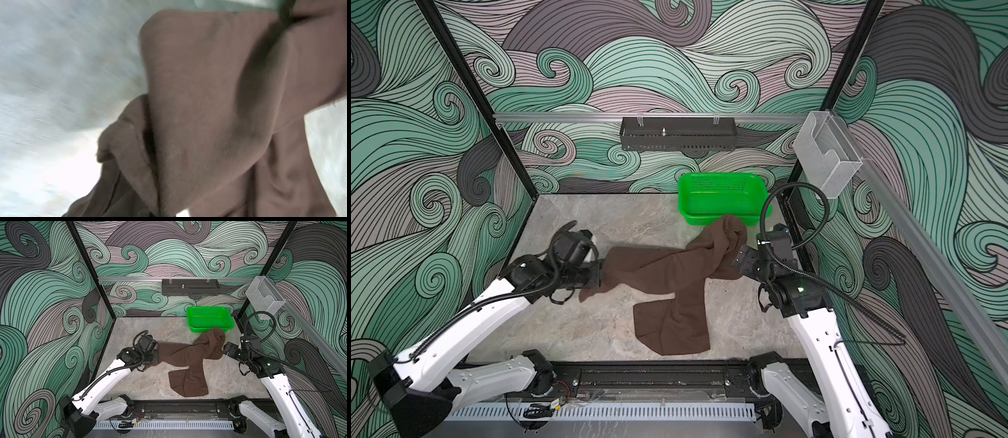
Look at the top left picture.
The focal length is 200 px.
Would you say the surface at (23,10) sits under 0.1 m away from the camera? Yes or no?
No.
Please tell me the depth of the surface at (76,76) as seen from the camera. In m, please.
0.267 m.
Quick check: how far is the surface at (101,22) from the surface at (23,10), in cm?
10.1 cm.
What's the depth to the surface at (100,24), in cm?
28.1 cm.
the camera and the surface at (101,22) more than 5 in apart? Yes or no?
Yes.
